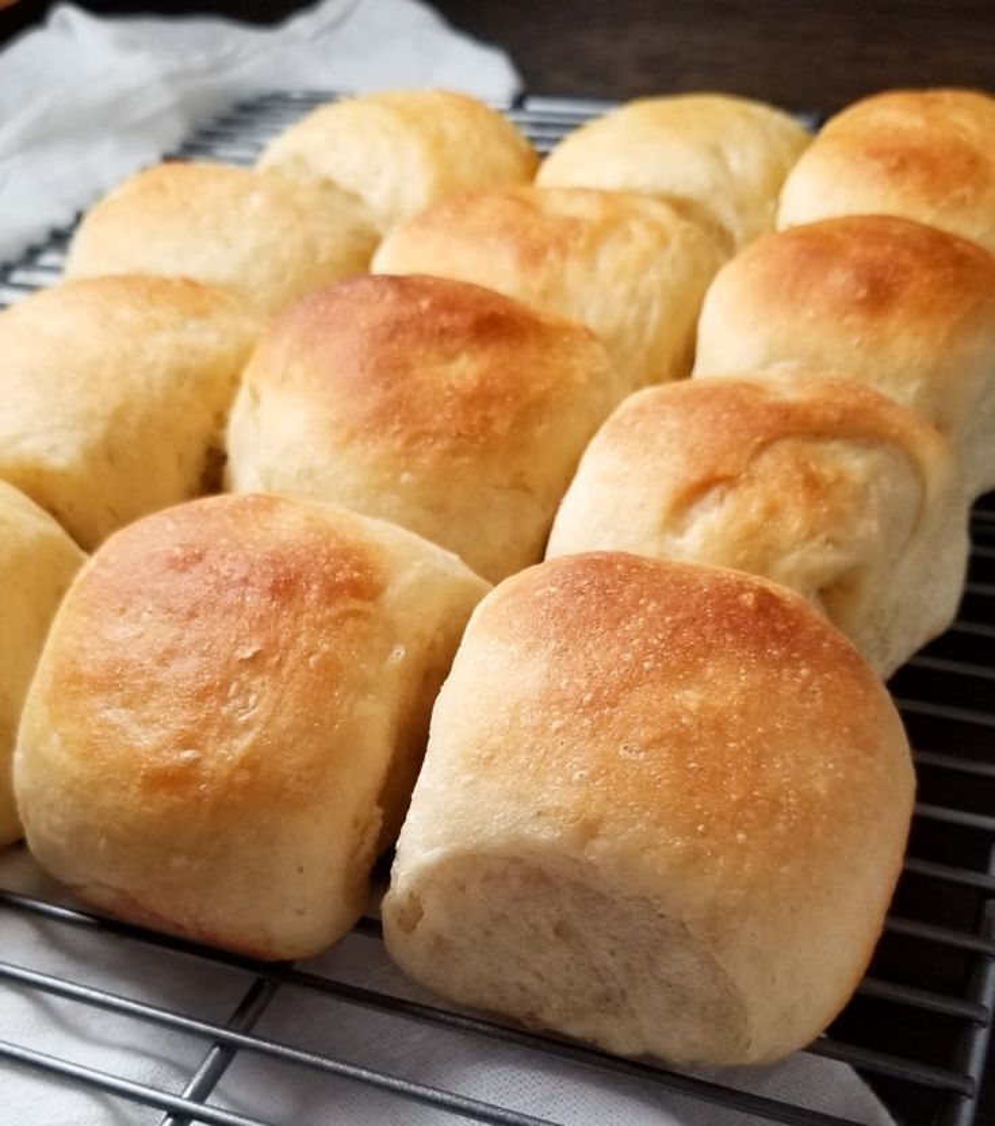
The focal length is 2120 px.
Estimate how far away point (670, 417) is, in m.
0.32
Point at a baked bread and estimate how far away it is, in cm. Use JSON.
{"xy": [651, 814], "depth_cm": 25.8}
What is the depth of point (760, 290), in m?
0.35
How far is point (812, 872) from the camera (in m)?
0.26
